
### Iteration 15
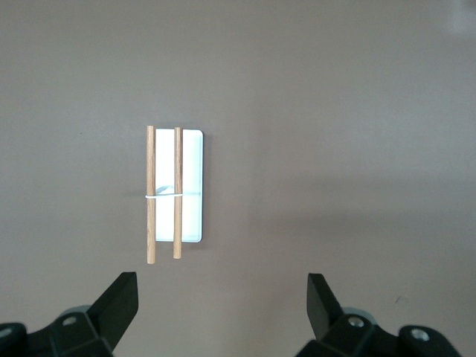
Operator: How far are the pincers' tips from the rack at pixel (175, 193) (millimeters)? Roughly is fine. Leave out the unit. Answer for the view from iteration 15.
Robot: 377

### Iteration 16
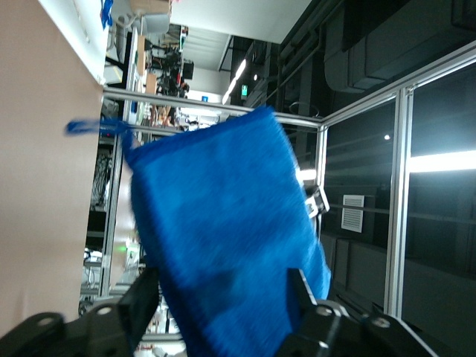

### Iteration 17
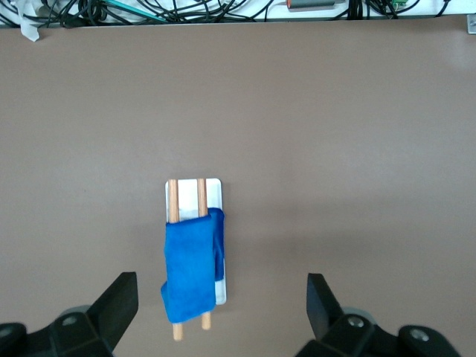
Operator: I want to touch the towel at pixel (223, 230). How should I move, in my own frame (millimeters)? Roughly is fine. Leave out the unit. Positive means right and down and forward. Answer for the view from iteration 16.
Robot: +1, -35, +0
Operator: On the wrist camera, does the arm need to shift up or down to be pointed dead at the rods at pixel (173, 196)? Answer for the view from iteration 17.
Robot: up
